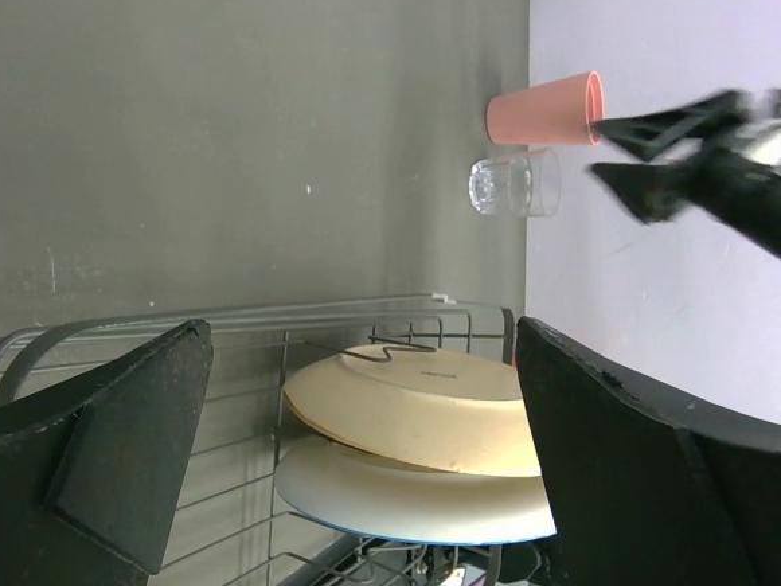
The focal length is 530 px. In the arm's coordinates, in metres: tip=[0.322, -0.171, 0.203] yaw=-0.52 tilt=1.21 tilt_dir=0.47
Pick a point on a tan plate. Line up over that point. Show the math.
Tan plate: at (445, 410)
Where the gripper would land: (55, 310)
Gap right in the picture ≈ 0.134 m
Gap up in the picture ≈ -0.055 m
Picture right, in the arm's axes = (cos(yaw), sin(yaw)) = (cos(-0.52), sin(-0.52)) = (0.868, -0.497)
Picture up, in the arm's axes = (-sin(yaw), cos(yaw)) = (0.497, 0.868)
Move = gap right × picture right + gap up × picture up = 0.134 × (0.868, -0.497) + (-0.055) × (0.497, 0.868) = (0.089, -0.114) m
Target = tip + move = (0.322, -0.171) + (0.089, -0.114) = (0.411, -0.285) m
Distance to move = √(0.089² + (-0.114)²) = 0.145 m
Lined up already (within 0.02 m)? 0.145 ≥ 0.02, so no
